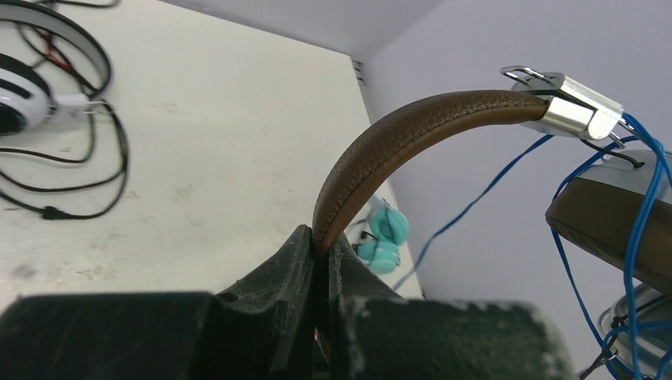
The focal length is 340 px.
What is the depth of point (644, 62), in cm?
57.1
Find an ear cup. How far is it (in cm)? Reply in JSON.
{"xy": [388, 222], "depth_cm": 73.7}
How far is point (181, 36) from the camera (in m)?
0.60
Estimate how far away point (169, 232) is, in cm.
49.3
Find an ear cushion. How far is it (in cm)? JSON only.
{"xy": [591, 214], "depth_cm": 14.6}
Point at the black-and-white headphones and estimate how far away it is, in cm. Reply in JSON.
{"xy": [28, 102], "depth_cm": 36.0}
